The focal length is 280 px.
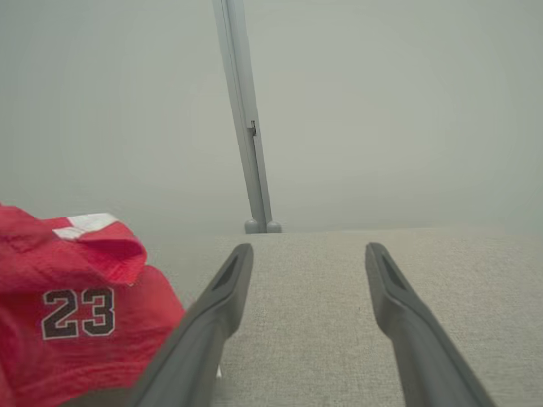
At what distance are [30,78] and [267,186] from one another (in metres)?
0.610

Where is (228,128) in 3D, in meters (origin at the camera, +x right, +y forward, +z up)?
(-0.102, 0.703, 0.178)

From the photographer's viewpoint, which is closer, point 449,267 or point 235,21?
point 449,267

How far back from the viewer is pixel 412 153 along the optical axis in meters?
0.631

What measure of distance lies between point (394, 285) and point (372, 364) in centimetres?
17.0

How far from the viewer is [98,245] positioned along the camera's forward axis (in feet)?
0.579

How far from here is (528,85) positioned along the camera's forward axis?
0.531 meters

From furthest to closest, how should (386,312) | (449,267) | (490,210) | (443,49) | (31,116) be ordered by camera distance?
(31,116) → (490,210) → (443,49) → (449,267) → (386,312)

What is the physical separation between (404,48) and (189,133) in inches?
20.22

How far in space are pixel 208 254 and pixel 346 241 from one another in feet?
0.649

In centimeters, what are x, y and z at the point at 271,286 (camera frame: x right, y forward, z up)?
(-0.1, 31.2, -9.4)

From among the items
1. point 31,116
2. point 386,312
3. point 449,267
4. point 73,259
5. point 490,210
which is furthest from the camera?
point 31,116

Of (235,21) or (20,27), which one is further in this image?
(20,27)

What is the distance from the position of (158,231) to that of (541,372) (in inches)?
34.09

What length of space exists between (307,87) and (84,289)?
22.89 inches

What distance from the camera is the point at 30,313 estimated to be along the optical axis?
0.477 ft

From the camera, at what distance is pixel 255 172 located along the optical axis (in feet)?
2.427

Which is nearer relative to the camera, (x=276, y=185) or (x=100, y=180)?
(x=276, y=185)

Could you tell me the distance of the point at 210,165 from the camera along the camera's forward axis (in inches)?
29.46

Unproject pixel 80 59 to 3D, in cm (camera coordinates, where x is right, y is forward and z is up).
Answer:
(-42.9, 69.4, 32.3)

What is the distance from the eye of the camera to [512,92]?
1.781 feet

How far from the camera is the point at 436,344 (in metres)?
0.059

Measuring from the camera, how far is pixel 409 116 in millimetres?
602
